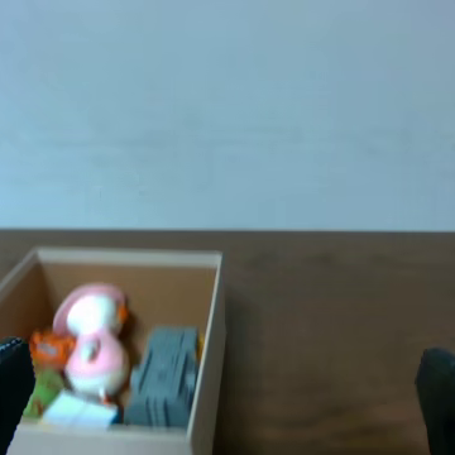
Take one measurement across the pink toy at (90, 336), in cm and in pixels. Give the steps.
Real size ≈ 10.1 cm
Edges: (89, 284), (92, 394)
Apparent size = √((92 - 89)² + (394 - 284)²) = 110 px
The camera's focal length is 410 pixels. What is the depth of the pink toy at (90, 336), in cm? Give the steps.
Distance = focal length × real size / apparent size = 410 × 10.1 / 110 = 37.6 cm
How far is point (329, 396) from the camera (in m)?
0.358
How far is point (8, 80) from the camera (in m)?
0.542
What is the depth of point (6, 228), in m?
0.659
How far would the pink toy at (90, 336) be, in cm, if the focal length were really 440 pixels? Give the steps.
Distance = focal length × real size / apparent size = 440 × 10.1 / 110 = 40.4 cm
